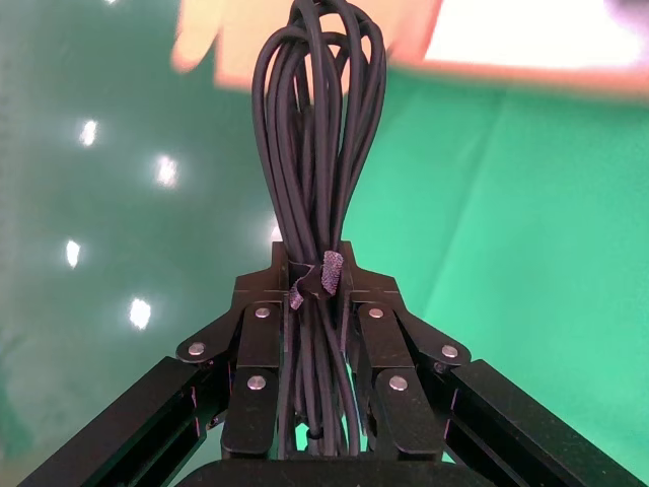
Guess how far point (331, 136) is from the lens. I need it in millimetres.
The camera is 144 millimetres from point (331, 136).
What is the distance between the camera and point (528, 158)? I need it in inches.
12.8 inches, roughly.
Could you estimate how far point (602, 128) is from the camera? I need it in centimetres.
30.2 centimetres or so.
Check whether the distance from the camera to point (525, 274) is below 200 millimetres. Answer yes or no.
no
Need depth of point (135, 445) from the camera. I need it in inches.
3.2 inches from the camera.
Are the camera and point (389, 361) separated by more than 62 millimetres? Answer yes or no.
yes
